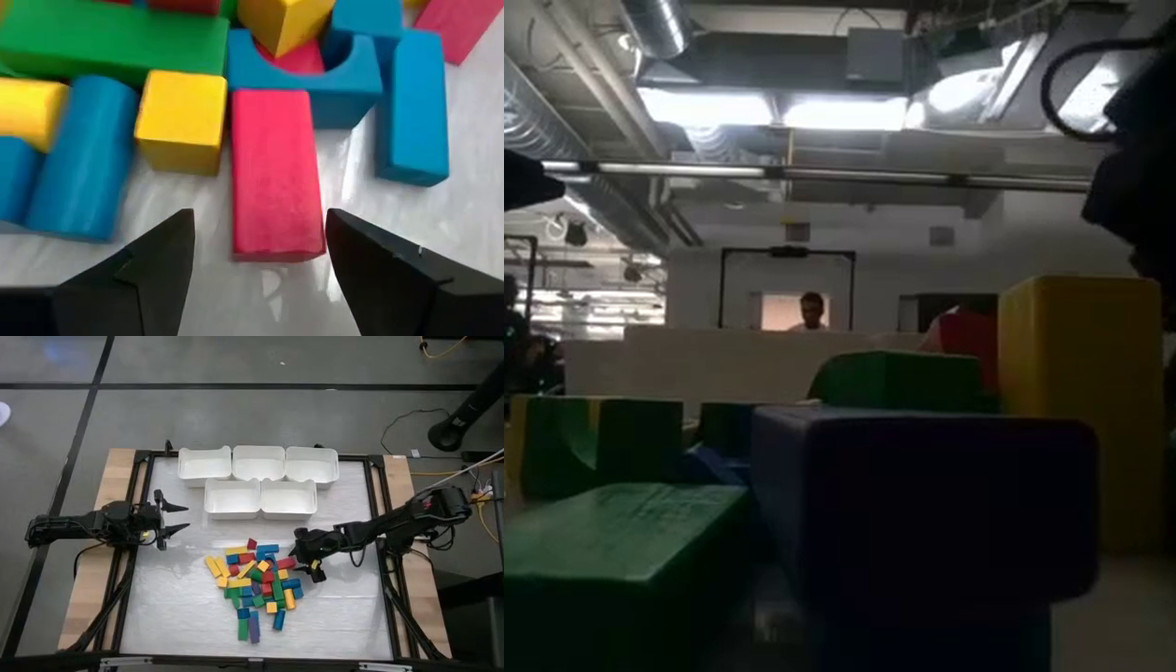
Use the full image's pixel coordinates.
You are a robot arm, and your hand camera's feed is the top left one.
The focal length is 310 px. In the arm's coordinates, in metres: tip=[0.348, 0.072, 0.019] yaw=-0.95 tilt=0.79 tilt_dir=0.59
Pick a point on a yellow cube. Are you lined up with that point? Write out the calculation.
Yellow cube: pixel (182, 121)
Spot straight below the gripper: (257, 225)
Error right in the image ~ -0.027 m
Error up in the image ~ 0.033 m
Image right, in the arm's axes = (cos(yaw), sin(yaw)) = (cos(-0.95), sin(-0.95)) = (0.582, -0.813)
Image up, in the arm's axes = (-sin(yaw), cos(yaw)) = (0.813, 0.582)
Move = error right * image right + error up * image up = -0.027 * (0.582, -0.813) + 0.033 * (0.813, 0.582) = (0.011, 0.041) m
Goal = tip + move = (0.348, 0.072) + (0.011, 0.041) = (0.359, 0.113) m
Length of the move = sqrt(0.011**2 + 0.041**2) = 0.042 m
Lined up (within 0.02 m)? 0.042 >= 0.02, so no
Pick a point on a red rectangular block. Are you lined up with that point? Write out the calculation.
Red rectangular block: pixel (276, 172)
Spot straight below the gripper: (257, 225)
Error right in the image ~ 0.005 m
Error up in the image ~ 0.015 m
Image right, in the arm's axes = (cos(yaw), sin(yaw)) = (cos(-0.95), sin(-0.95)) = (0.582, -0.813)
Image up, in the arm's axes = (-sin(yaw), cos(yaw)) = (0.813, 0.582)
Move = error right * image right + error up * image up = 0.005 * (0.582, -0.813) + 0.015 * (0.813, 0.582) = (0.015, 0.005) m
Goal = tip + move = (0.348, 0.072) + (0.015, 0.005) = (0.363, 0.077) m
Length of the move = sqrt(0.015**2 + 0.005**2) = 0.016 m
Lined up (within 0.02 m)? 0.016 < 0.02, so yes
